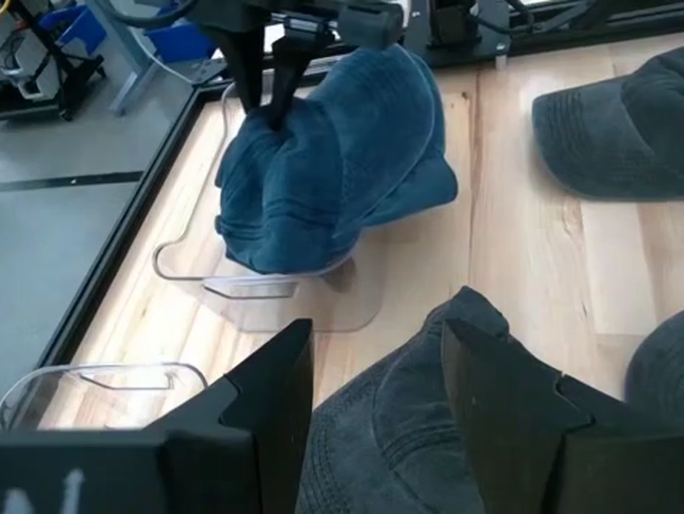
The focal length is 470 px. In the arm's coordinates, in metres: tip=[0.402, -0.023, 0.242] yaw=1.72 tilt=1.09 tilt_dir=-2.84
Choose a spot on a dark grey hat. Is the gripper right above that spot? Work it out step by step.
Dark grey hat: at (673, 131)
Spot straight below the gripper: below the image
Offset right in the image ~ 0.213 m
Offset up in the image ~ 0.259 m
Image right, in the arm's axes = (cos(yaw), sin(yaw)) = (cos(1.72), sin(1.72)) = (-0.149, 0.989)
Image up, in the arm's axes = (-sin(yaw), cos(yaw)) = (-0.989, -0.149)
Move = offset right * image right + offset up * image up = 0.213 * (-0.149, 0.989) + 0.259 * (-0.989, -0.149) = (-0.288, 0.172) m
Target = tip + move = (0.402, -0.023) + (-0.288, 0.172) = (0.114, 0.149) m
Length of the move = sqrt((-0.288)**2 + 0.172**2) = 0.335 m
Lined up (within 0.02 m)? 0.335 >= 0.02, so no
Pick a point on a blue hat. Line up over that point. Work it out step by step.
Blue hat: at (326, 178)
Spot straight below the gripper: below the image
Offset right in the image ~ -0.049 m
Offset up in the image ~ 0.200 m
Image right, in the arm's axes = (cos(yaw), sin(yaw)) = (cos(1.72), sin(1.72)) = (-0.149, 0.989)
Image up, in the arm's axes = (-sin(yaw), cos(yaw)) = (-0.989, -0.149)
Move = offset right * image right + offset up * image up = -0.049 * (-0.149, 0.989) + 0.200 * (-0.989, -0.149) = (-0.190, -0.078) m
Target = tip + move = (0.402, -0.023) + (-0.190, -0.078) = (0.212, -0.101) m
Length of the move = sqrt((-0.190)**2 + (-0.078)**2) = 0.205 m
Lined up to begin with (within 0.02 m)? 0.205 >= 0.02, so no
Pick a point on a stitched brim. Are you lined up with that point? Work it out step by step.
Stitched brim: at (603, 163)
Spot straight below the gripper: below the image
Offset right in the image ~ 0.165 m
Offset up in the image ~ 0.261 m
Image right, in the arm's axes = (cos(yaw), sin(yaw)) = (cos(1.72), sin(1.72)) = (-0.149, 0.989)
Image up, in the arm's axes = (-sin(yaw), cos(yaw)) = (-0.989, -0.149)
Move = offset right * image right + offset up * image up = 0.165 * (-0.149, 0.989) + 0.261 * (-0.989, -0.149) = (-0.283, 0.124) m
Target = tip + move = (0.402, -0.023) + (-0.283, 0.124) = (0.119, 0.101) m
Length of the move = sqrt((-0.283)**2 + 0.124**2) = 0.309 m
Lined up (within 0.02 m)? 0.309 >= 0.02, so no
